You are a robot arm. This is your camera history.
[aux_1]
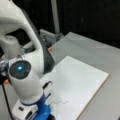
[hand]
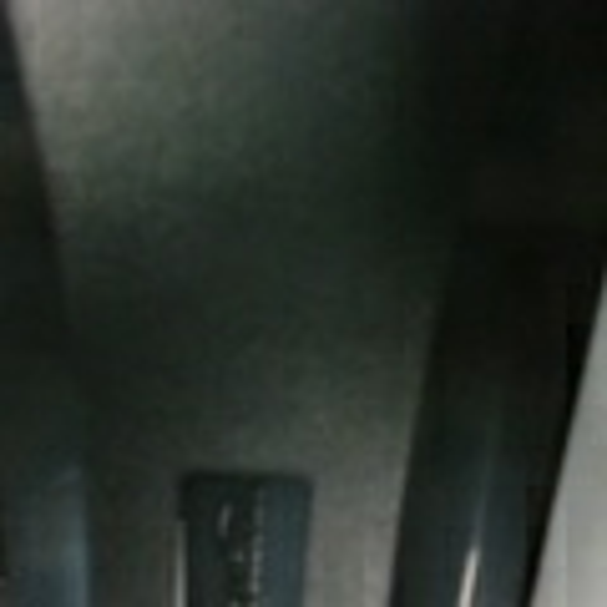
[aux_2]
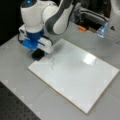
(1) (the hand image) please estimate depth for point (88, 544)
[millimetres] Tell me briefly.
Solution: About 61 millimetres.
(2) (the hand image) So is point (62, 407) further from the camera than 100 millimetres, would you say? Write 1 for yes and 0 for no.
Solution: 0
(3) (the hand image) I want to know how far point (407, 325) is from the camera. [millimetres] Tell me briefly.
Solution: That's 54 millimetres.
